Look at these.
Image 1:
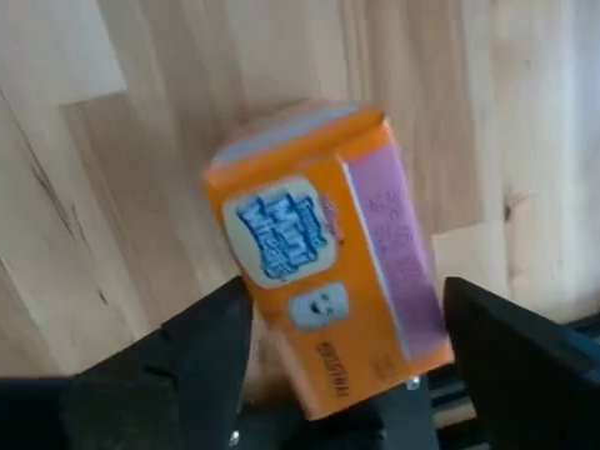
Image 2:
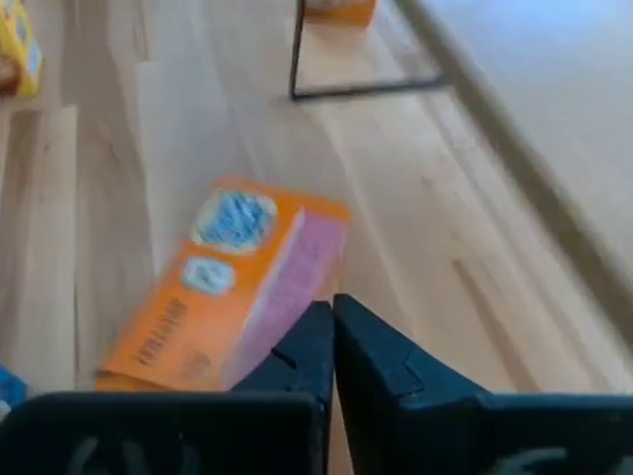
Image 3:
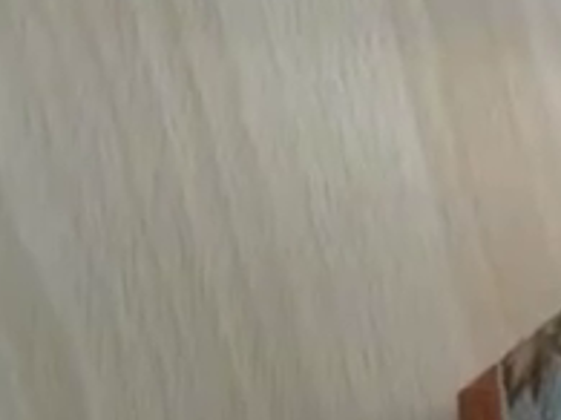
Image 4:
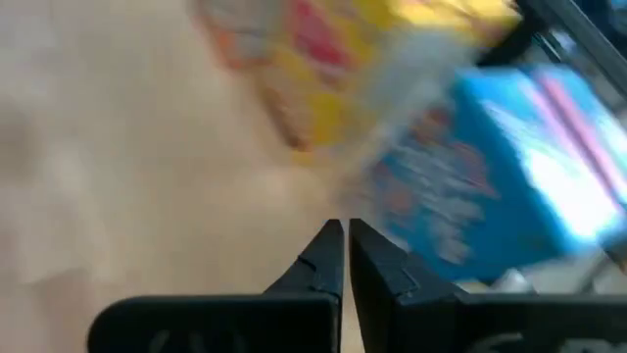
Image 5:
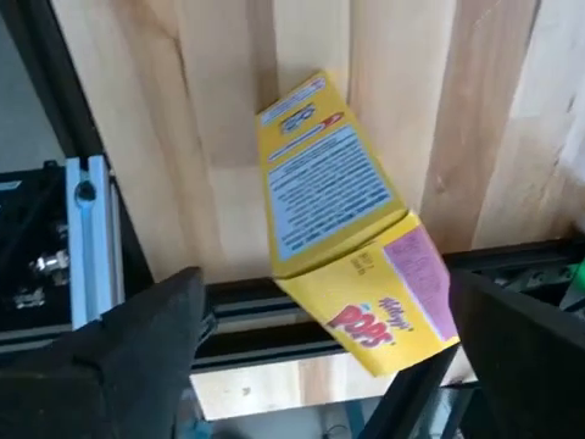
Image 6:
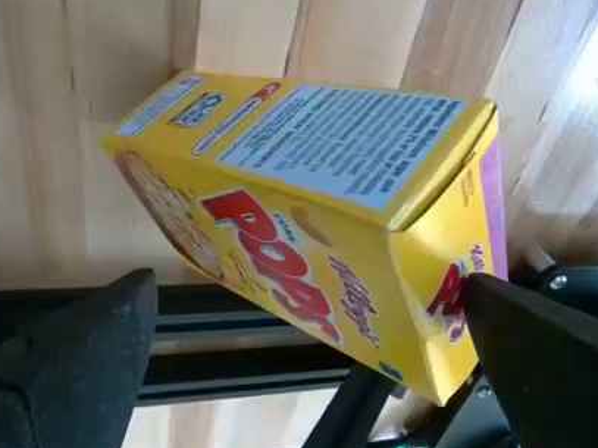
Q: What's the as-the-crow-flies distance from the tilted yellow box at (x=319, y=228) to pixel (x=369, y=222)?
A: 16 mm
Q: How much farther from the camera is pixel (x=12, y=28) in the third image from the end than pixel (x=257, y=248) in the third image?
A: 182 mm
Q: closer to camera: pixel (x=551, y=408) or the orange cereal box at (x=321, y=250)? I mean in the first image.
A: pixel (x=551, y=408)
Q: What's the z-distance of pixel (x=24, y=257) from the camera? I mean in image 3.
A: 141 mm
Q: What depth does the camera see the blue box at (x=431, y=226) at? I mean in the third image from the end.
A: 134 mm
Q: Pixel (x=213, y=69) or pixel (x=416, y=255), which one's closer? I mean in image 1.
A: pixel (x=416, y=255)
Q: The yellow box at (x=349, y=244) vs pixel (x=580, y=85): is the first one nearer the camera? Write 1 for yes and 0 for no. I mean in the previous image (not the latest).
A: 1
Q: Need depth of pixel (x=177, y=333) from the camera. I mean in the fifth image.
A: 84 mm
